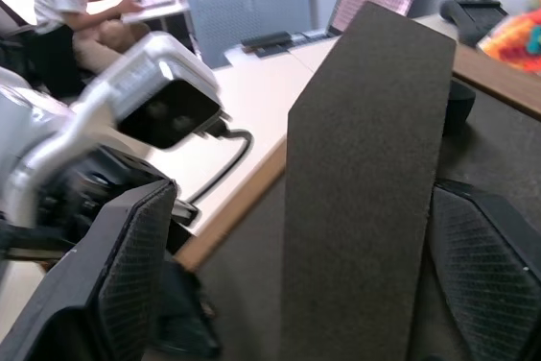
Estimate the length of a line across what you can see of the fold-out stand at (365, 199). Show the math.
Real size ≈ 3.5 cm
Endpoints: (286, 187), (428, 209)
Size in the image = √((428 − 286)² + (209 − 187)²) = 144 px
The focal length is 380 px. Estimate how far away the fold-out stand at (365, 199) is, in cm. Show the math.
Distance = focal length × real size / size in the image = 380 × 3.5 / 144 = 9.2 cm
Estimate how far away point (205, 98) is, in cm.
17.7
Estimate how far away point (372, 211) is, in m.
0.09
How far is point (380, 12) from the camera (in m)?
0.12
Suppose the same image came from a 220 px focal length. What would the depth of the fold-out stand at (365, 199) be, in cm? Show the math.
Distance = focal length × real size / size in the image = 220 × 3.5 / 144 = 5.3 cm
